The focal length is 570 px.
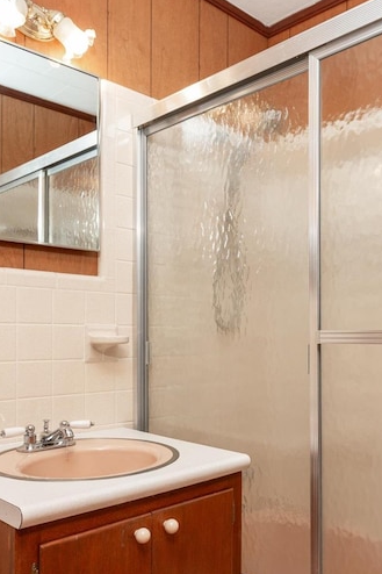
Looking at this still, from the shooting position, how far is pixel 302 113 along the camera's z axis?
5.19 feet

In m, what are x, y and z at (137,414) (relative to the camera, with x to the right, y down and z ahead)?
(-0.19, 0.46, 2.05)

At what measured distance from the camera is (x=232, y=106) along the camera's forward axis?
1834 millimetres

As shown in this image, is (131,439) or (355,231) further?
(131,439)

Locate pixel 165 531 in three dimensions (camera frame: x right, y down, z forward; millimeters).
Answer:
(-56, 562, 1296)

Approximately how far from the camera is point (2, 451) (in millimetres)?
1584

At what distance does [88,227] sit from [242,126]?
0.61m

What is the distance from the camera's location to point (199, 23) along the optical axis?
94.9 inches

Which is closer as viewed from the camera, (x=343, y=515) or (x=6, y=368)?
(x=343, y=515)

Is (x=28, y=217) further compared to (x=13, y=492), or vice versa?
(x=28, y=217)

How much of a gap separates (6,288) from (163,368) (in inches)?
23.5

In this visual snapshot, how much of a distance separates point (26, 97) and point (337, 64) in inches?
37.3

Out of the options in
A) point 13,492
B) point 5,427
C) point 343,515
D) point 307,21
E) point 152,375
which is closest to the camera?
point 13,492

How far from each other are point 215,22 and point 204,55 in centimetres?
17

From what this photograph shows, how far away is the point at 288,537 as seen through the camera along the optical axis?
1540 mm

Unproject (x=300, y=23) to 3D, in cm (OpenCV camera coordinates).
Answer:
(50, -118, 257)

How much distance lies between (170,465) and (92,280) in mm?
773

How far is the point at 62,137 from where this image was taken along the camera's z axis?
191 centimetres

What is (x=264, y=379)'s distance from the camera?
5.43ft

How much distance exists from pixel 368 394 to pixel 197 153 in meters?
1.02

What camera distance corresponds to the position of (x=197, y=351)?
189 centimetres

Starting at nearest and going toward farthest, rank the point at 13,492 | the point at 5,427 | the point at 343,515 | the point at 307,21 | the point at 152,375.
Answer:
the point at 13,492, the point at 343,515, the point at 5,427, the point at 152,375, the point at 307,21

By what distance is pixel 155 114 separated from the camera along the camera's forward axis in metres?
2.10
